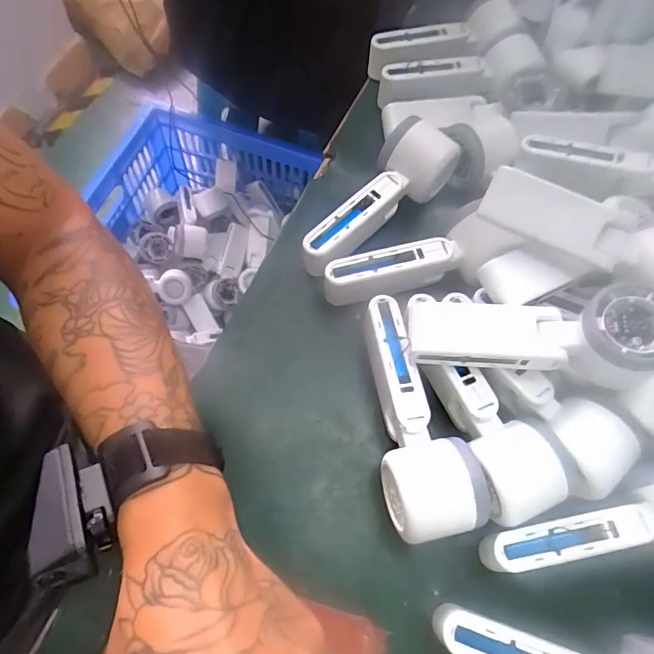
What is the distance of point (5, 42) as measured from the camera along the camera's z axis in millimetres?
1088

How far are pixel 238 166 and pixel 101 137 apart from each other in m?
0.65

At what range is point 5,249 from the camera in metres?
0.30

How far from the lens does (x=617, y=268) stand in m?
0.33

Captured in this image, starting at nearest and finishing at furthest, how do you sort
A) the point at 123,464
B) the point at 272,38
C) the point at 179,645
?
the point at 179,645
the point at 123,464
the point at 272,38

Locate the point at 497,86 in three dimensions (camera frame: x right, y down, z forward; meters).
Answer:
(0.162, -0.228, 0.453)

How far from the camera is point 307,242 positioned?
0.37 m

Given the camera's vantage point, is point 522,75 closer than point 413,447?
No

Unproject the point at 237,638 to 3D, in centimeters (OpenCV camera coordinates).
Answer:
(-3.8, 13.2, 20.2)

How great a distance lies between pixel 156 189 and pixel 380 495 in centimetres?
77.3

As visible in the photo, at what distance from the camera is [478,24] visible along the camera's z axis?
1.558 feet

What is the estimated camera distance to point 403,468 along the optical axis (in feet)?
1.01

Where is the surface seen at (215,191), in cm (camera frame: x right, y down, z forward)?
(-20.6, -25.0, 87.9)

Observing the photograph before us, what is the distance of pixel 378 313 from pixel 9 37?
123.8 centimetres

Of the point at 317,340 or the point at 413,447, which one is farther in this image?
the point at 317,340

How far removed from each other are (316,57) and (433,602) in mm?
614

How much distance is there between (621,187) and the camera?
384 millimetres

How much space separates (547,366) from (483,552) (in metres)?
0.13

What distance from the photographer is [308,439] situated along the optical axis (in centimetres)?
34.2

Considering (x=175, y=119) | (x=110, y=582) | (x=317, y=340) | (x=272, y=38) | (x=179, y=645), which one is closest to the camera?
(x=179, y=645)

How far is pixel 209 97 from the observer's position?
0.86 meters

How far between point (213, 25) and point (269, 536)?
653 millimetres

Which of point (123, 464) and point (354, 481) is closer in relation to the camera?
point (123, 464)
